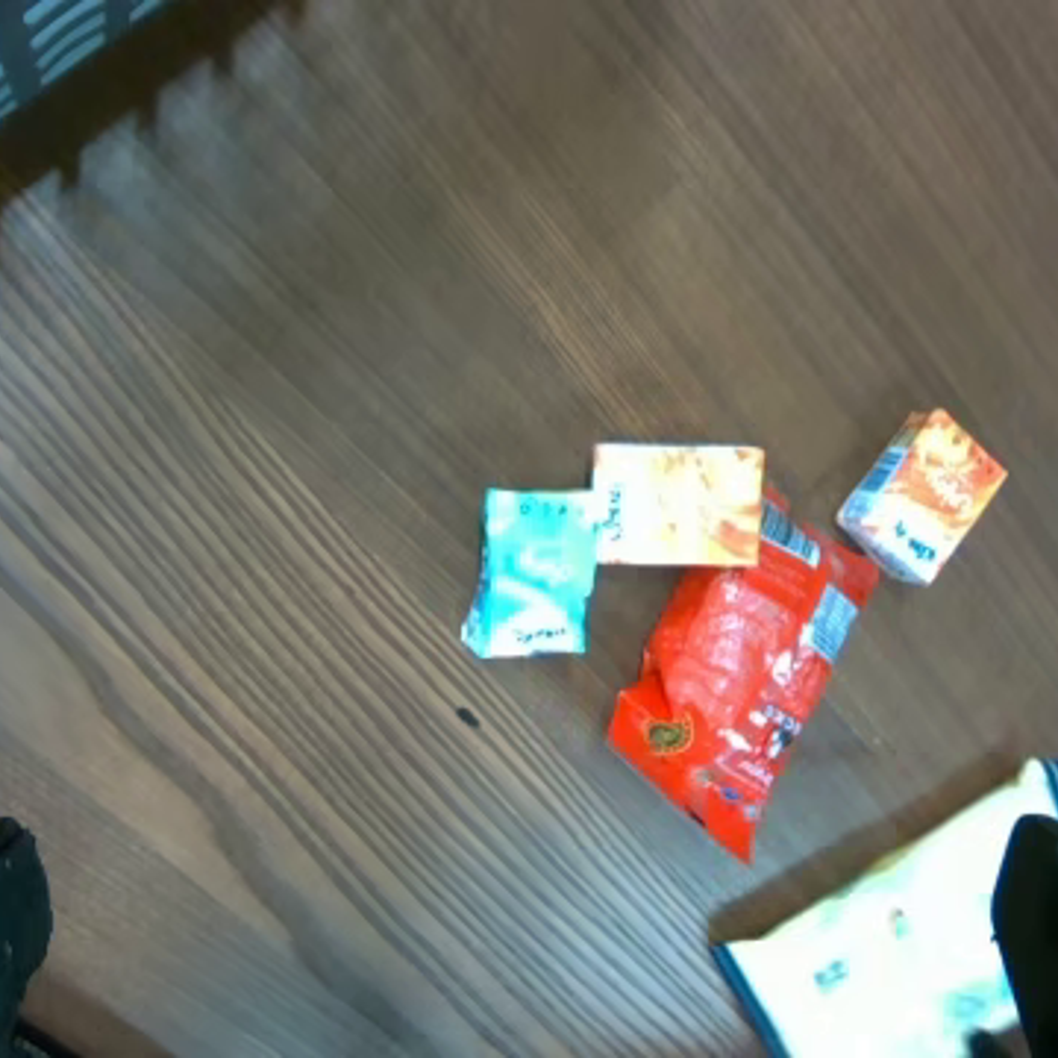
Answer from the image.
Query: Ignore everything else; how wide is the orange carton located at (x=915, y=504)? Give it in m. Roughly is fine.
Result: About 0.08 m, judging by the image.
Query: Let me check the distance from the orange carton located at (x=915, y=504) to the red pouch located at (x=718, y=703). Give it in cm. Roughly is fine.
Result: That's roughly 14 cm.
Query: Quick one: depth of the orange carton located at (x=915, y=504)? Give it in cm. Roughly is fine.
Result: The camera is 47 cm from the orange carton located at (x=915, y=504).
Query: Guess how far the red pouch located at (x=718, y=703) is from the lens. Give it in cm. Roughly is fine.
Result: The camera is 43 cm from the red pouch located at (x=718, y=703).
